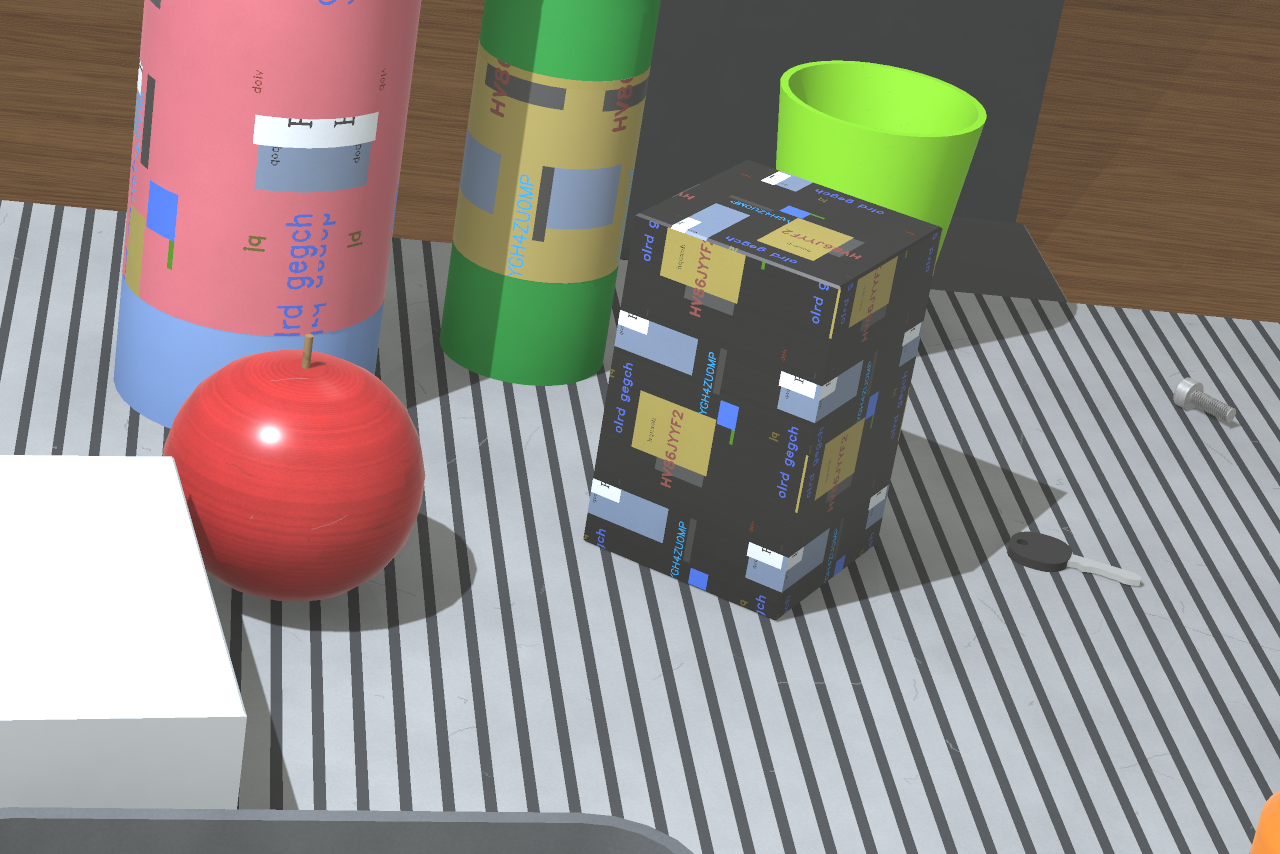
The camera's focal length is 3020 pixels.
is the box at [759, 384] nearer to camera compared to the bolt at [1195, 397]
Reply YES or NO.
YES
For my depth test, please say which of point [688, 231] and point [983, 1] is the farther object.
point [983, 1]
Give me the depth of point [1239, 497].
approx. 107.5 cm
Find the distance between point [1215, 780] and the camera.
approx. 89.6 cm
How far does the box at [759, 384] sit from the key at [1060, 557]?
approx. 14.6 cm
